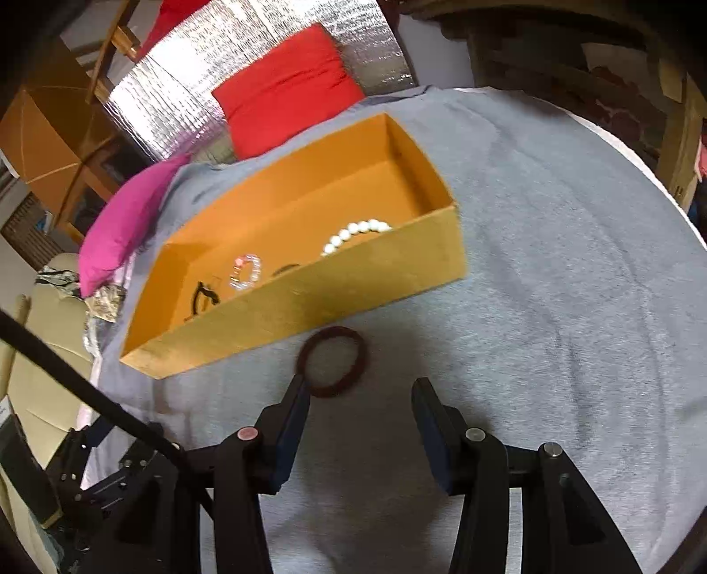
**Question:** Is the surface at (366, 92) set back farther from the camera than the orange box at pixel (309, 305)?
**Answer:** Yep.

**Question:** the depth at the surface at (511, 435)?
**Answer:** 11.6 cm.

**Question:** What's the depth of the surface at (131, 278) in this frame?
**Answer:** 52.7 cm.

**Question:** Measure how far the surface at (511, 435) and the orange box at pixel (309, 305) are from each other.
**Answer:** 14.5 cm.

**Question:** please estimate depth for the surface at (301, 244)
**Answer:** 26.1 cm.

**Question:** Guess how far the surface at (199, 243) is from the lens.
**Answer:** 34.5 cm.

